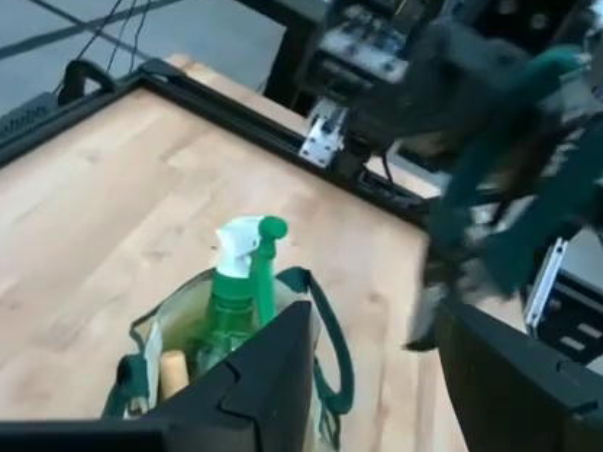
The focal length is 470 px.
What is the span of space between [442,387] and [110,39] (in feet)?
9.162

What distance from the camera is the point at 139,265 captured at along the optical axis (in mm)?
514

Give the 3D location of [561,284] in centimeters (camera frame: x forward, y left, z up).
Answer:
(81.5, -47.0, -10.6)

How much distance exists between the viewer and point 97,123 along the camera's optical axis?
66.5 centimetres

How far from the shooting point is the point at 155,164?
25.63 inches

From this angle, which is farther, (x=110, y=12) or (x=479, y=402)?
(x=110, y=12)

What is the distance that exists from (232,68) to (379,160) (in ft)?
7.776

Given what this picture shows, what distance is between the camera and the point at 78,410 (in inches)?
15.13

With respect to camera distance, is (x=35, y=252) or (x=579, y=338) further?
(x=579, y=338)

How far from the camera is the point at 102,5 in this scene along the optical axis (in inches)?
119.23

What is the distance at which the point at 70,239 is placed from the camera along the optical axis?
0.505m

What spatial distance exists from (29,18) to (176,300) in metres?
2.851

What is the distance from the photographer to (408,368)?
0.553m

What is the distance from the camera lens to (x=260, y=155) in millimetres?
769

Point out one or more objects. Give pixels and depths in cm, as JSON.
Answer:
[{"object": "spray bottle", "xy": [241, 283], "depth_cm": 33.4}]

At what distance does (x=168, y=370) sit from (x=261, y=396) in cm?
26.7

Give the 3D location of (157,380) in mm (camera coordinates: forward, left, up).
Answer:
(297, 90, -97)

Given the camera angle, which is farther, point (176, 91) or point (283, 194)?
point (176, 91)
